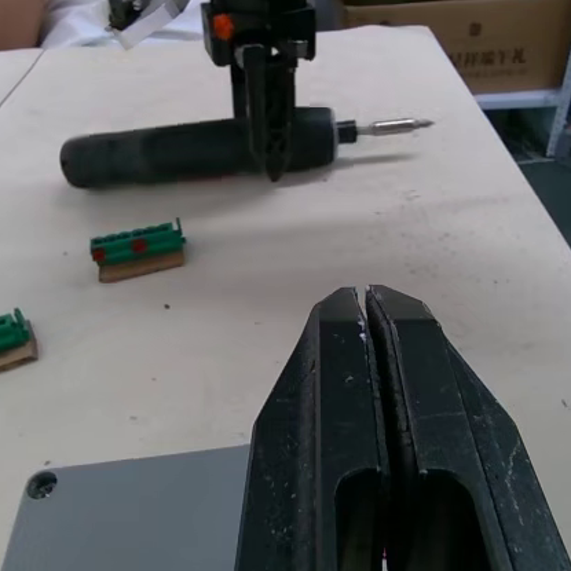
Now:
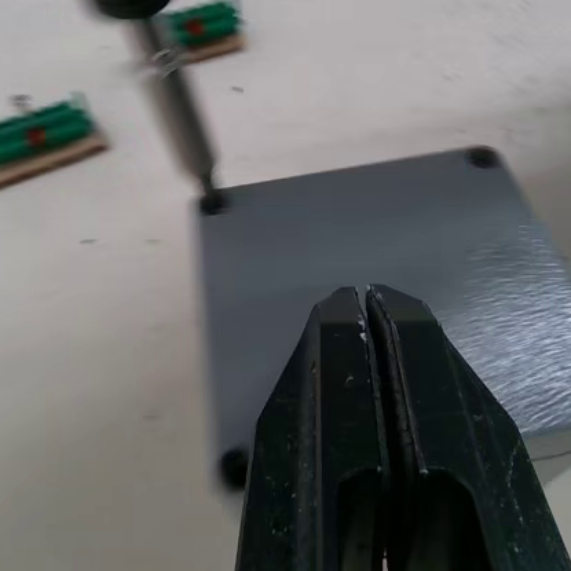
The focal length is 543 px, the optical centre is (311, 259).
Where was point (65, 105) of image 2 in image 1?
[3, 320]
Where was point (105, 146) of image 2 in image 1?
[34, 357]
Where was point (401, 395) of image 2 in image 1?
on the gripper
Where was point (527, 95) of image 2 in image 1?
hidden
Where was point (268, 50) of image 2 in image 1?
[205, 268]
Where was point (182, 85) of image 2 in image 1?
moved
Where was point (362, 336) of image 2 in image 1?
on the gripper
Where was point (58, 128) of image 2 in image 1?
out of view
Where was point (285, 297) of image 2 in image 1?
out of view
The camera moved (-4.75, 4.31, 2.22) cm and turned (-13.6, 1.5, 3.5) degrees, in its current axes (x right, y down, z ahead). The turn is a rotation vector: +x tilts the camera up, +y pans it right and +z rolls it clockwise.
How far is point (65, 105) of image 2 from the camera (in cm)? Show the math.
In image 1: (3, 320)
Lens distortion: small
Without the rotation = (3, 320) rotated by (13.6, -1.5, -3.5) degrees = (-15, 210)
Parallax in y = 210 - 105 = 105 px
Pixels from centre = 210 - 259 = -49 px
Depth = (focal length · move down - pixels from centre · move ahead) / parallax = (543 · 4.31 - (-49) · 2.22) / 105 = (2340.33 - (-108.78)) / 105 = 2449.11 / 105 = 23.3 cm
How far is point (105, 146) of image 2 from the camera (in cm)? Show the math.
In image 1: (34, 357)
Lens distortion: small
Without the rotation = (34, 357) rotated by (13.6, -1.5, -3.5) degrees = (24, 245)
Parallax in y = 245 - 146 = 99 px
Pixels from centre = 245 - 259 = -14 px
Depth = (focal length · move down - pixels from centre · move ahead) / parallax = (543 · 4.31 - (-14) · 2.22) / 99 = (2340.33 - (-31.08)) / 99 = 2371.41 / 99 = 24.0 cm
